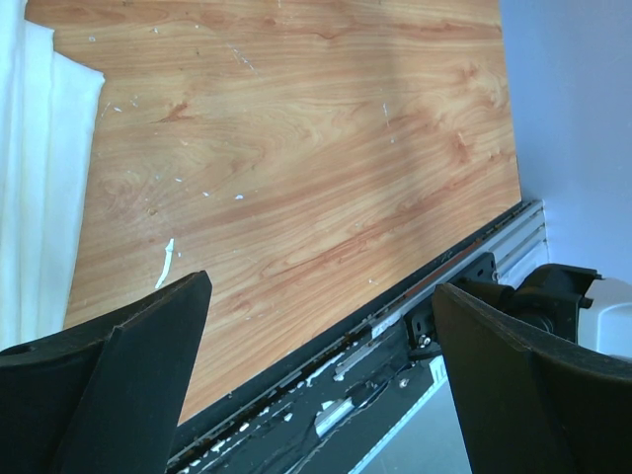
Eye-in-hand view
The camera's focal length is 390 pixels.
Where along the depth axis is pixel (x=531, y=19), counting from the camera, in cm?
It's about 58.4 centimeters away.
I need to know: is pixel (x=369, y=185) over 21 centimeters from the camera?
Yes.
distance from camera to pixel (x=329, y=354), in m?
Approximately 0.362 meters.
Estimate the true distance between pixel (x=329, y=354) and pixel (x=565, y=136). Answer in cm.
Around 52.9 centimeters.
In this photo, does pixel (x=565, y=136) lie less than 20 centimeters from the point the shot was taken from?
No.
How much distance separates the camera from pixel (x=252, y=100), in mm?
The depth is 292 millimeters.
